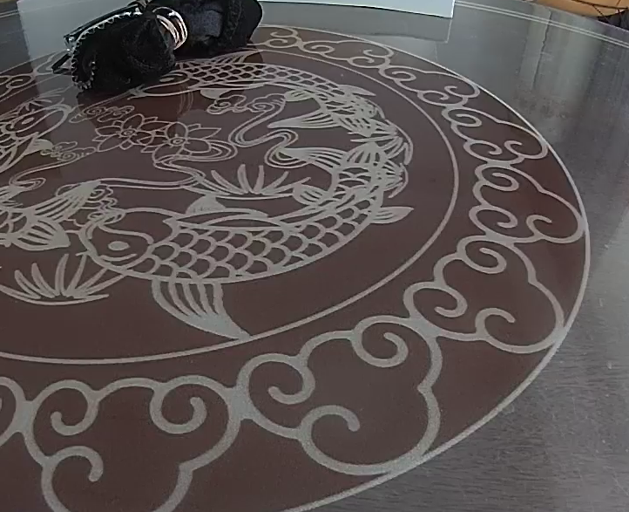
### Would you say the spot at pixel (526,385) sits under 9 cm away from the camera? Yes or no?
No

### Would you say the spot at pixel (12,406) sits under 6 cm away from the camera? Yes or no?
No

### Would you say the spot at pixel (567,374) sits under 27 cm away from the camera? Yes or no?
Yes

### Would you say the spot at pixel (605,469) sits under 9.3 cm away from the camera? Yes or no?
No

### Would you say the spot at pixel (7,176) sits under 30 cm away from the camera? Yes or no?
Yes

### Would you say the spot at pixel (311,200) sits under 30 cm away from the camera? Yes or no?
Yes

